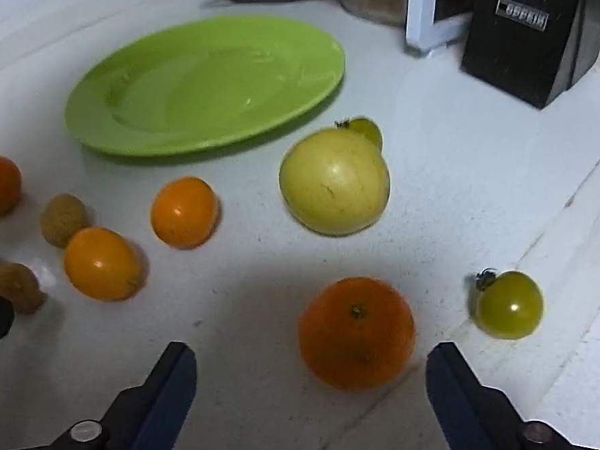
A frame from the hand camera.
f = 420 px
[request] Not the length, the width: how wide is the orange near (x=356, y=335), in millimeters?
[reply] About 40 millimeters.
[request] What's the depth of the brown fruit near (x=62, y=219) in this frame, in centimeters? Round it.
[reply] 19 centimeters or so.
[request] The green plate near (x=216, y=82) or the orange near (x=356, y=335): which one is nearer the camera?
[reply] I'd say the orange.
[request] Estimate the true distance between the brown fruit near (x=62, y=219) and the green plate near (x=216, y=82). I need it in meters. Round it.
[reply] ~0.17 meters
